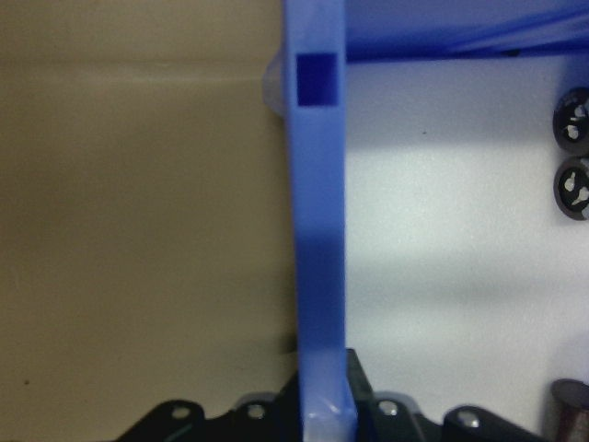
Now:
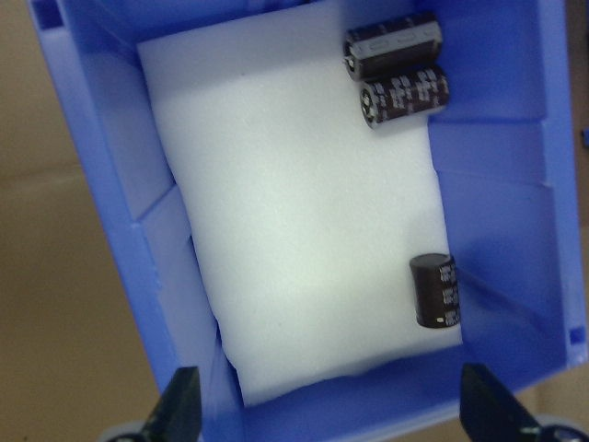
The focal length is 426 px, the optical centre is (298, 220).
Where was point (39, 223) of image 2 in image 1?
[112, 131]
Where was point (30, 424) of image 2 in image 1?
[39, 369]
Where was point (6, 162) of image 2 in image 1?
[92, 43]
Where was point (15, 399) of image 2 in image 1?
[28, 337]
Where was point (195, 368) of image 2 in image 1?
on the gripper
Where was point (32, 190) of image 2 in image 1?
[115, 87]
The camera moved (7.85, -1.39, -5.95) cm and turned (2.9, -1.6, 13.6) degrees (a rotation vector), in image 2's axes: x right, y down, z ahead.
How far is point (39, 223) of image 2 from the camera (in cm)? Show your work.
Same point in image 1: (112, 131)
Lens distortion: small
Without the rotation = (112, 131) rotated by (-2.9, 1.6, -13.6) degrees = (114, 198)
Parallax in x = 114 - 39 = 75 px
Pixels from centre = 114 - 298 = -184 px
Depth = (focal length · move right - pixels from centre · move ahead) / parallax = (426 · 7.85 - (-184) · (-5.95)) / 75 = (3344.1 - 1094.8) / 75 = 2249.3 / 75 = 30.0 cm
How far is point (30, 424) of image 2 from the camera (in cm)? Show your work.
Same point in image 1: (39, 369)
Lens distortion: small
Without the rotation = (39, 369) rotated by (-2.9, 1.6, -13.6) degrees = (94, 447)
Parallax in x = 94 - 30 = 64 px
Pixels from centre = 94 - 298 = -204 px
Depth = (focal length · move right - pixels from centre · move ahead) / parallax = (426 · 7.85 - (-204) · (-5.95)) / 64 = (3344.1 - 1213.8) / 64 = 2130.3 / 64 = 33.3 cm
